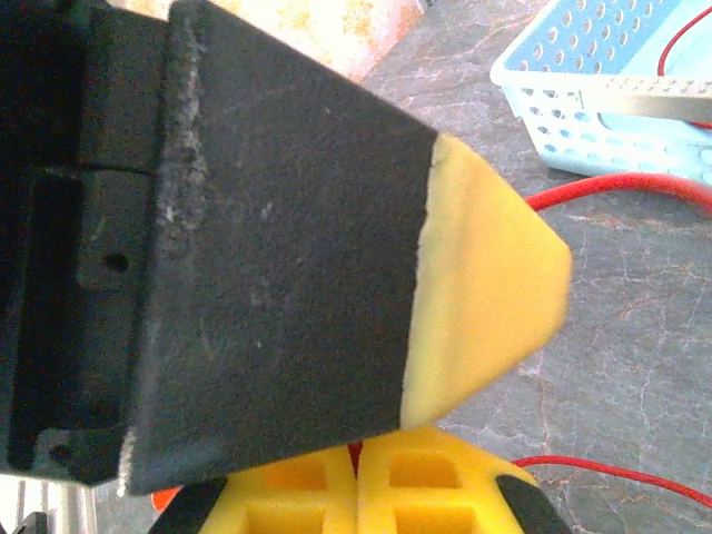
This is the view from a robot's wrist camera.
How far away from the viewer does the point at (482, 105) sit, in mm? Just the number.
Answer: 379
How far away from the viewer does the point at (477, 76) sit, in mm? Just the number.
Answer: 409
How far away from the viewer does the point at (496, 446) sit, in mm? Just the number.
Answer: 212
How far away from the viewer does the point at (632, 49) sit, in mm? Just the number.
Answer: 305
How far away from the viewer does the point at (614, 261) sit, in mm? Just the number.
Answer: 234
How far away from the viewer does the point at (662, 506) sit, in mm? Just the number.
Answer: 168
